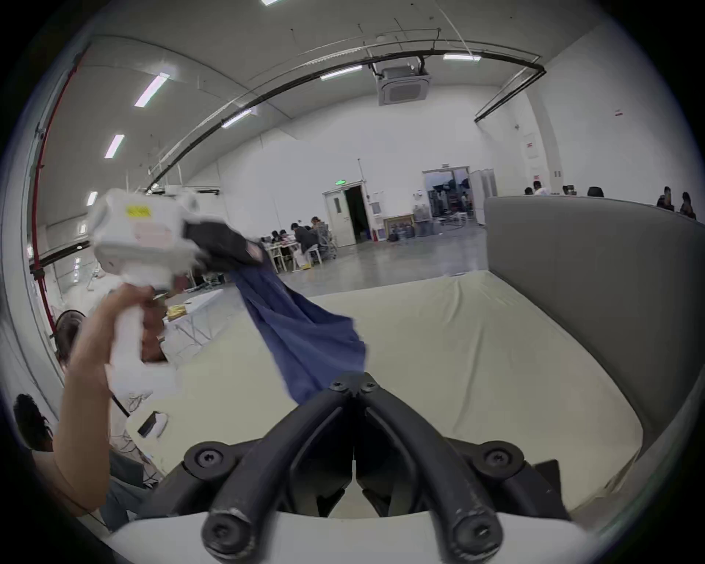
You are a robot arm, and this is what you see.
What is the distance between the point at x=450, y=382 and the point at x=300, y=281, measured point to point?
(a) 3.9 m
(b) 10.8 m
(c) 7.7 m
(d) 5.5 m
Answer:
(a)
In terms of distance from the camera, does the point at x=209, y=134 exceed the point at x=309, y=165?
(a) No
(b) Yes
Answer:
(a)
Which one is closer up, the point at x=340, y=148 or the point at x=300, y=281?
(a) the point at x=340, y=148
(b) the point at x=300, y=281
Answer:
(b)
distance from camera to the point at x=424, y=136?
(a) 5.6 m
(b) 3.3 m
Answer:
(a)
